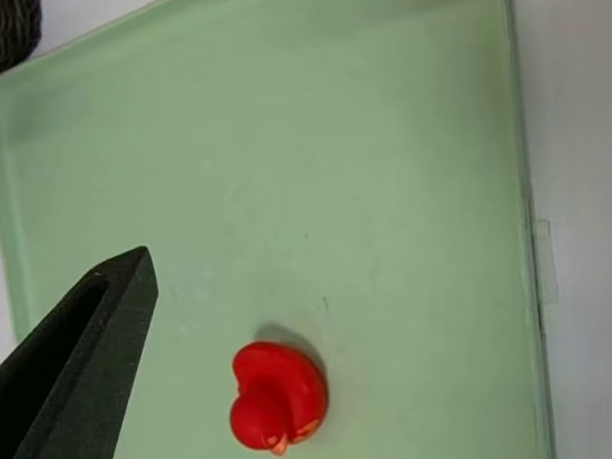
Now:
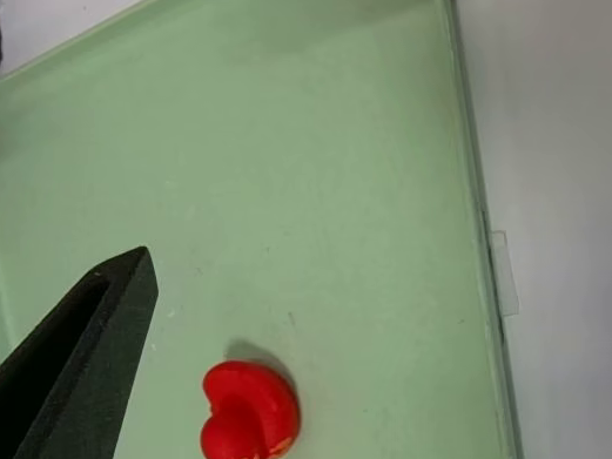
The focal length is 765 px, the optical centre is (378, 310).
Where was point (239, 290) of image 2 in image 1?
[272, 273]
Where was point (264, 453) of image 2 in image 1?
[292, 434]
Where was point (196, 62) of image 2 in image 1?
[243, 47]
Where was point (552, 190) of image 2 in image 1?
[599, 182]
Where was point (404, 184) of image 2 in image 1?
[449, 172]
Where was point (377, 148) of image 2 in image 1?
[424, 136]
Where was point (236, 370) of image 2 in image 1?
[267, 351]
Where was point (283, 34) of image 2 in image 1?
[334, 22]
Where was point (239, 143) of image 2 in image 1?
[281, 128]
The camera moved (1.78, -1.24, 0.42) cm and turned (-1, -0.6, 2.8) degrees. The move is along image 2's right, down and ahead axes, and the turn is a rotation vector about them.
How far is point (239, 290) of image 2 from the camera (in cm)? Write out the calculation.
Same point in image 1: (272, 273)
Lens distortion: small
Corrected for the turn = (272, 273) rotated by (1, 0.6, -2.8) degrees = (278, 265)
Shift in x = 278 - 239 = 39 px
Pixels from centre = 278 - 378 = -100 px
Depth = (focal length · move right - pixels from centre · move ahead) / shift = (765 · 1.78 - (-100) · 0.42) / 39 = (1361.7 - (-42)) / 39 = 1403.7 / 39 = 36.0 cm
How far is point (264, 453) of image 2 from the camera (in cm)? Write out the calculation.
Same point in image 1: (292, 434)
Lens distortion: small
Corrected for the turn = (292, 434) rotated by (1, 0.6, -2.8) degrees = (306, 424)
Shift in x = 306 - 264 = 42 px
Pixels from centre = 306 - 378 = -72 px
Depth = (focal length · move right - pixels from centre · move ahead) / shift = (765 · 1.78 - (-72) · 0.42) / 42 = (1361.7 - (-30.24)) / 42 = 1391.94 / 42 = 33.1 cm
